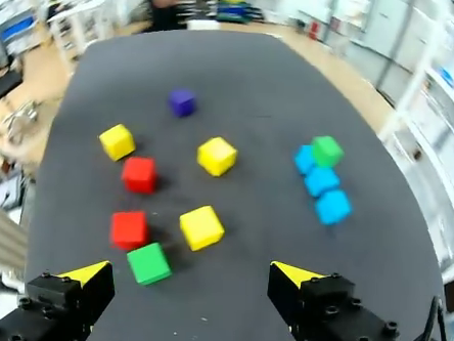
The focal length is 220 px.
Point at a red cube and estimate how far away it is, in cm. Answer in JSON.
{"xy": [138, 173], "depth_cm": 22.8}
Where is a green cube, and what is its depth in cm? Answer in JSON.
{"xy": [147, 262], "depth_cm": 17.8}
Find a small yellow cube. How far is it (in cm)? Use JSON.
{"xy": [118, 142], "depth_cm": 25.4}
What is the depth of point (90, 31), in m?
2.44
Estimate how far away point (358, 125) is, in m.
0.35
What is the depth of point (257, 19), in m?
2.77
